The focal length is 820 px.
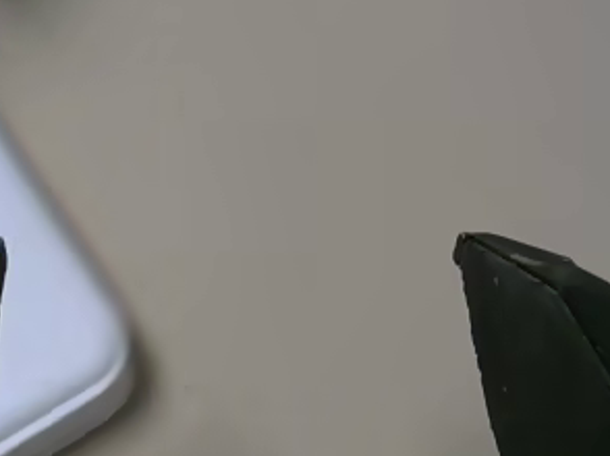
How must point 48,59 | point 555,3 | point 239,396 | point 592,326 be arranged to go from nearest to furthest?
point 592,326 < point 239,396 < point 48,59 < point 555,3

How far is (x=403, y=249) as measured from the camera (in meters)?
0.248

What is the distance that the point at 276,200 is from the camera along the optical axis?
9.81 inches

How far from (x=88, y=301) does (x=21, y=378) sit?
0.027 metres

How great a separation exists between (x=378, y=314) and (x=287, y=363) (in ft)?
0.099

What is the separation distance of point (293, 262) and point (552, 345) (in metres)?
0.143

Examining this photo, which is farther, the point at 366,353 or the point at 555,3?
the point at 555,3

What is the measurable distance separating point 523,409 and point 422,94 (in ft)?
0.591

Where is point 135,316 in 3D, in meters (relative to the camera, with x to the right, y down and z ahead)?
(-0.047, 0.025, 0.226)

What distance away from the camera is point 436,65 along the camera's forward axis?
282mm

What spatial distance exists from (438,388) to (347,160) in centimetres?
7.5

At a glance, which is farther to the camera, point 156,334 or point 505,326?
point 156,334

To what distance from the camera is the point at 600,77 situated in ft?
0.946

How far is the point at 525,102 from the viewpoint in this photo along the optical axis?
279 millimetres

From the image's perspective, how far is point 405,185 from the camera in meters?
0.259

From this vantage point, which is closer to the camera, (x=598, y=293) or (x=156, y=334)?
(x=598, y=293)

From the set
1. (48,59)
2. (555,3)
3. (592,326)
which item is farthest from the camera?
(555,3)

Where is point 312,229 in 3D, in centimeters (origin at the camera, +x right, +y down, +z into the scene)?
(0.1, 0.0, 24.7)

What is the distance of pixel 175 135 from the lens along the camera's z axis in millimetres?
254

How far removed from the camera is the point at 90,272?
0.220 m

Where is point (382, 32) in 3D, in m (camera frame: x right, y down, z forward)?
(0.026, -0.067, 0.286)

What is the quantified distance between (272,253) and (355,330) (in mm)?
32

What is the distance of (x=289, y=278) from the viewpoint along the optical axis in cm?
23.8
